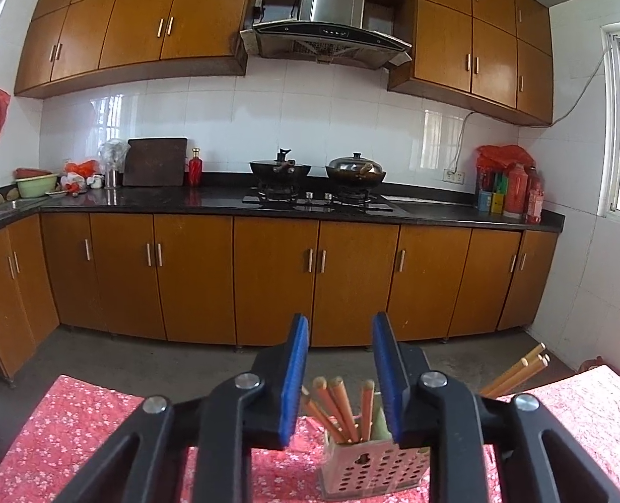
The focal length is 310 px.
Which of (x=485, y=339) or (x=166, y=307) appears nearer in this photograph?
(x=166, y=307)

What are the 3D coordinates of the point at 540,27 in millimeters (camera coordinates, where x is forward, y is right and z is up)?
(1262, 1551, 1579)

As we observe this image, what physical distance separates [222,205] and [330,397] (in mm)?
1252

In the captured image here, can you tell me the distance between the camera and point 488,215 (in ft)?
5.42

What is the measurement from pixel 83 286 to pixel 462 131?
253.6cm

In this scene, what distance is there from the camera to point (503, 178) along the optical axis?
5.649ft

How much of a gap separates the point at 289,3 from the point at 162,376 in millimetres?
2223

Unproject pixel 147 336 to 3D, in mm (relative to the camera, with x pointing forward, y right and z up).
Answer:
(1461, -880, -452)

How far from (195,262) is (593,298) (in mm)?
2180

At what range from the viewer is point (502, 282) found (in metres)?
1.57

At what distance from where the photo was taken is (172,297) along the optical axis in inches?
55.06

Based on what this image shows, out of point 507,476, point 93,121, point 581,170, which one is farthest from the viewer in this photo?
point 93,121

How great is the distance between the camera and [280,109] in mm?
1710

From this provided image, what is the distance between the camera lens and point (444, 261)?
4.855 feet

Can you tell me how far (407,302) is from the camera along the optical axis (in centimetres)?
153.7

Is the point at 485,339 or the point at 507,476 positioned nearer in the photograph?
the point at 507,476

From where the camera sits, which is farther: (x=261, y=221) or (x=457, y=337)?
(x=457, y=337)

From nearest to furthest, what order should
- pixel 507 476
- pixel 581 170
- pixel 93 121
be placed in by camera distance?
pixel 507 476, pixel 581 170, pixel 93 121

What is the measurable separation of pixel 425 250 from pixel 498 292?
24.58 inches

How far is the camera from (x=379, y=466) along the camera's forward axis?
0.27 meters

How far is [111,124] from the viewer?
63.47 inches

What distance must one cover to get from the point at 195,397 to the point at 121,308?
24.38 inches

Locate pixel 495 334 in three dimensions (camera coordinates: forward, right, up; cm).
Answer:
(176.8, 124.2, -57.1)
